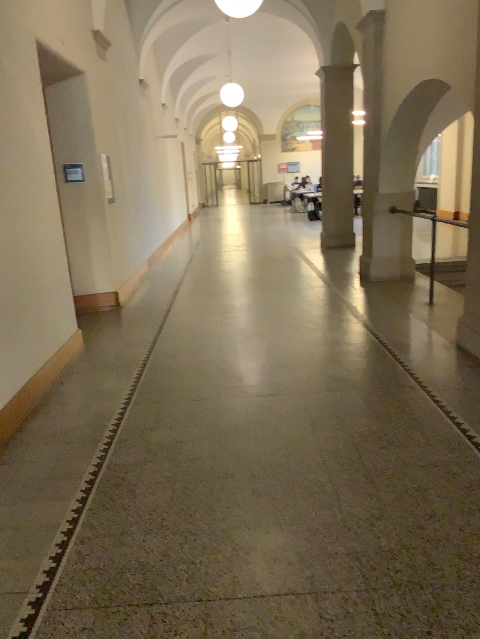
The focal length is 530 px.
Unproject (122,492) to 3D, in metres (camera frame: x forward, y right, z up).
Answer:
(2.67, -0.59, -0.90)

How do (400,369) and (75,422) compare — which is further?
(400,369)

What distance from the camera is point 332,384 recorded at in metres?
3.83

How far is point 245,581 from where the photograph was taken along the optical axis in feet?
6.67

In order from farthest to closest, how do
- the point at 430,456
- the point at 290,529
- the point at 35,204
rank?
1. the point at 35,204
2. the point at 430,456
3. the point at 290,529

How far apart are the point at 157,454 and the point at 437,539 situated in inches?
60.2

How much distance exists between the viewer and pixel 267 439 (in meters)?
3.12

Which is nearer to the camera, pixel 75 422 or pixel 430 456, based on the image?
pixel 430 456

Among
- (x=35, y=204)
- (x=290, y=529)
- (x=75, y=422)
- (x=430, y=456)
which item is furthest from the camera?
(x=35, y=204)

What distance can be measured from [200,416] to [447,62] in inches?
147

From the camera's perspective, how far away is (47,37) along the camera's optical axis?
14.8 ft

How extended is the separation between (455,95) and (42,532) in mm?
4532

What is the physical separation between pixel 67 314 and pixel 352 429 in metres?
2.69

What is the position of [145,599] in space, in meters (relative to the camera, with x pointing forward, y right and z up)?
(1.97, -0.35, -1.07)

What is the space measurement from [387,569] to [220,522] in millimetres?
746

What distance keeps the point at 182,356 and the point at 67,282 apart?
1.32 metres

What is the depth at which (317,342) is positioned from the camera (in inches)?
187

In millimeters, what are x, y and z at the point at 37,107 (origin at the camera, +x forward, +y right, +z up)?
(4070, -1547, 1578)

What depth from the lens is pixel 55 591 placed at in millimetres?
2031

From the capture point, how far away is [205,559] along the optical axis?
2164 mm

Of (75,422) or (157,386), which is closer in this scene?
(75,422)

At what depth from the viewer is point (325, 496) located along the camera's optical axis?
8.30 feet

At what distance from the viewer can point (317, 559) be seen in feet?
6.98
